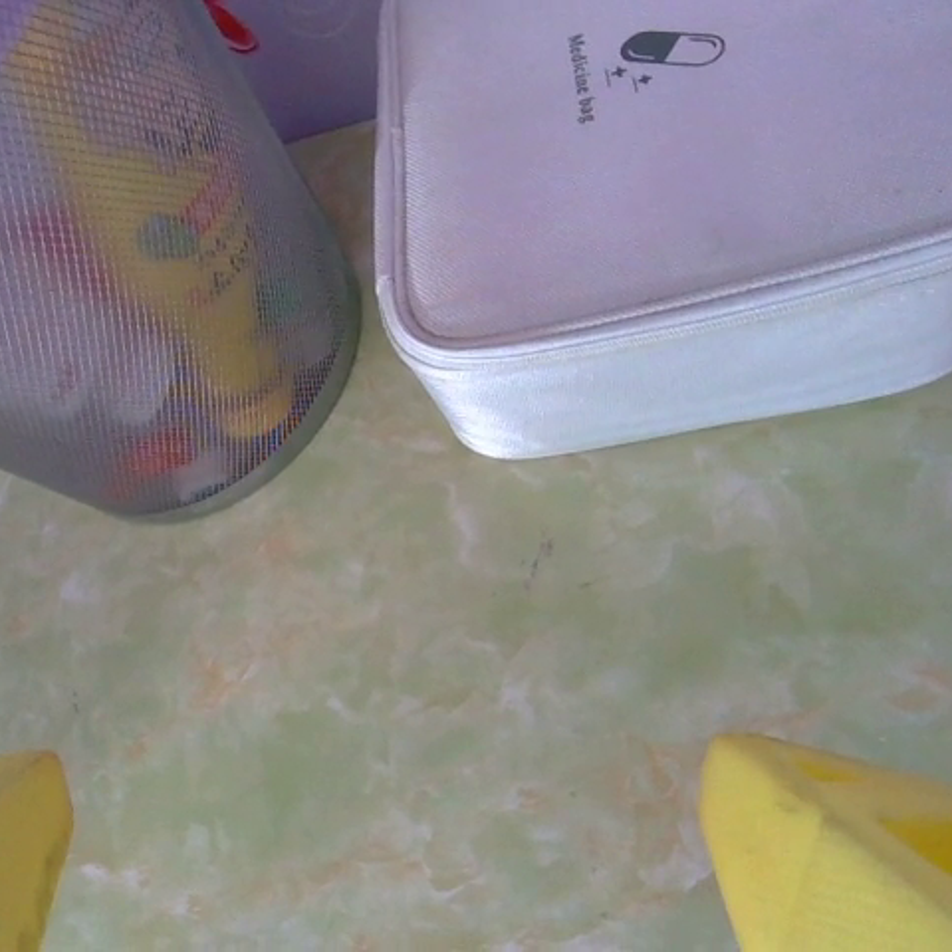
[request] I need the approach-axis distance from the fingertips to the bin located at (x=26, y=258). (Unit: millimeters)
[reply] Still 181 millimeters.
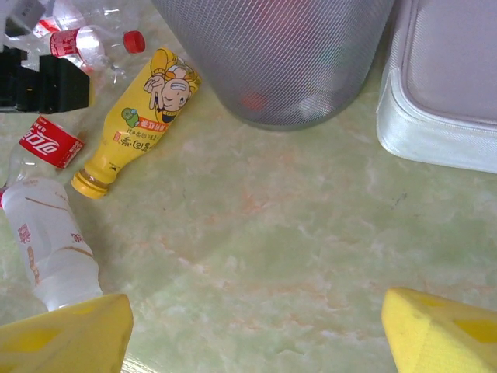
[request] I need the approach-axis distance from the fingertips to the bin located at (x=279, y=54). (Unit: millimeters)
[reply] Still 196 millimeters.
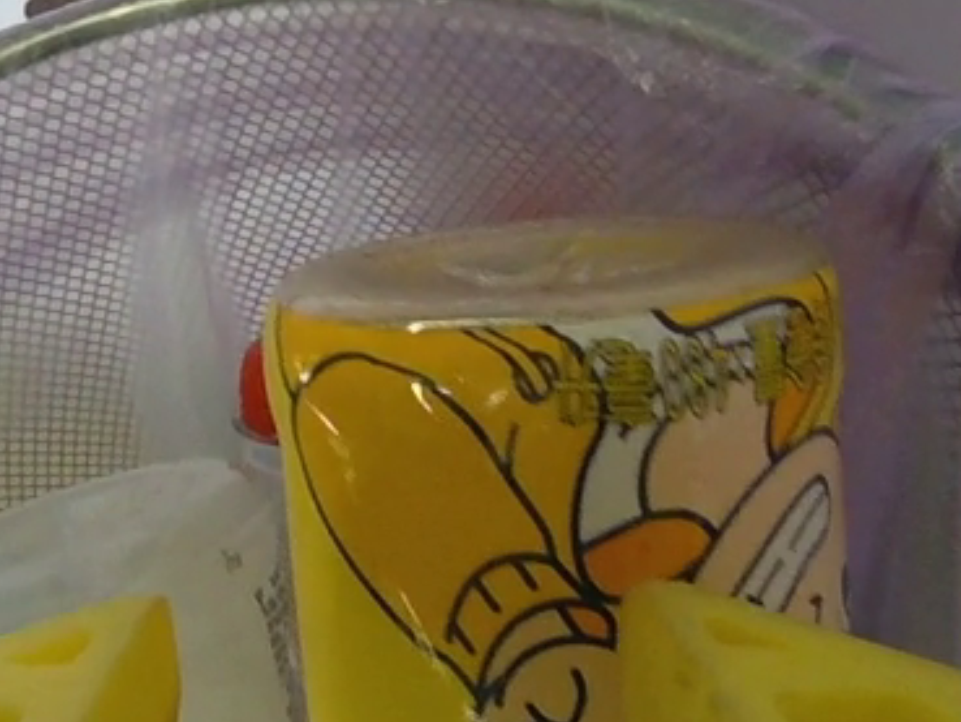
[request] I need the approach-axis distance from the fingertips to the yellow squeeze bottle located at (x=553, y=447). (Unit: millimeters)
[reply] Still 5 millimeters.
